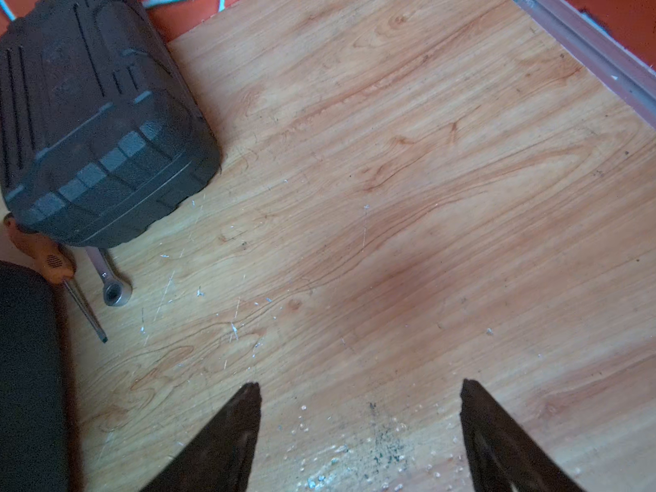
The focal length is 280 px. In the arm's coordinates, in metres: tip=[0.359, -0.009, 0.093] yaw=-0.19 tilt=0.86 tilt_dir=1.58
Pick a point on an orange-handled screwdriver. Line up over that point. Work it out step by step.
Orange-handled screwdriver: at (54, 265)
Where the gripper would land: (393, 380)
Error right in the picture ≈ -0.283 m
Error up in the picture ≈ 0.077 m
Picture right, in the arm's axes = (cos(yaw), sin(yaw)) = (cos(-0.19), sin(-0.19)) = (0.982, -0.189)
Picture up, in the arm's axes = (-sin(yaw), cos(yaw)) = (0.189, 0.982)
Move = error right * picture right + error up * picture up = -0.283 * (0.982, -0.189) + 0.077 * (0.189, 0.982) = (-0.263, 0.129) m
Goal = tip + move = (0.359, -0.009) + (-0.263, 0.129) = (0.096, 0.120) m
Distance to move = sqrt((-0.263)^2 + 0.129^2) = 0.293 m
Lined up to begin with (within 0.02 m)? 0.293 >= 0.02, so no
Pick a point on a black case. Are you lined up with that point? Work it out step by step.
Black case: at (105, 147)
Where the gripper would land: (393, 380)
Error right in the picture ≈ -0.176 m
Error up in the picture ≈ 0.132 m
Picture right, in the arm's axes = (cos(yaw), sin(yaw)) = (cos(-0.19), sin(-0.19)) = (0.982, -0.189)
Picture up, in the arm's axes = (-sin(yaw), cos(yaw)) = (0.189, 0.982)
Move = error right * picture right + error up * picture up = -0.176 * (0.982, -0.189) + 0.132 * (0.189, 0.982) = (-0.148, 0.163) m
Goal = tip + move = (0.359, -0.009) + (-0.148, 0.163) = (0.211, 0.154) m
Distance to move = sqrt((-0.148)^2 + 0.163^2) = 0.220 m
Lined up (within 0.02 m)? 0.220 >= 0.02, so no
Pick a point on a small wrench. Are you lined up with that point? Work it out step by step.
Small wrench: at (117, 291)
Where the gripper would land: (393, 380)
Error right in the picture ≈ -0.219 m
Error up in the picture ≈ 0.057 m
Picture right, in the arm's axes = (cos(yaw), sin(yaw)) = (cos(-0.19), sin(-0.19)) = (0.982, -0.189)
Picture up, in the arm's axes = (-sin(yaw), cos(yaw)) = (0.189, 0.982)
Move = error right * picture right + error up * picture up = -0.219 * (0.982, -0.189) + 0.057 * (0.189, 0.982) = (-0.204, 0.097) m
Goal = tip + move = (0.359, -0.009) + (-0.204, 0.097) = (0.155, 0.088) m
Distance to move = sqrt((-0.204)^2 + 0.097^2) = 0.226 m
Lined up (within 0.02 m)? 0.226 >= 0.02, so no
